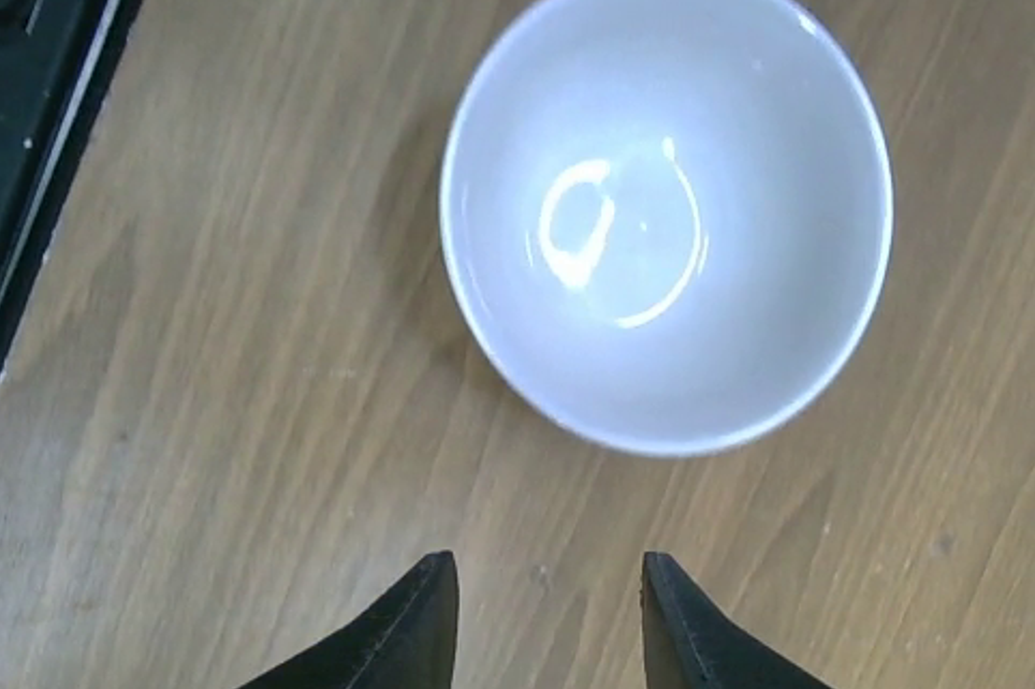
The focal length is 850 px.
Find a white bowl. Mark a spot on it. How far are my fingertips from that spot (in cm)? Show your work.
Where the fingertips would meet: at (546, 573), depth ≈ 14.9 cm
White bowl: at (668, 168), depth ≈ 25.2 cm
Ahead = object depth − fingertip depth = 25.2 − 14.9 = 10.3 cm
Right of the fingertips ≈ 3.2 cm
Down from the fingertips ≈ -10.7 cm
Total distance = √(ahead² + right² + down²) = √(10.3² + 3.2² + (-10.7)²) = 15.2 cm
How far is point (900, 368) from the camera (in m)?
0.295
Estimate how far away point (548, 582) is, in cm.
27.5
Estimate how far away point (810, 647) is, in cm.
30.6
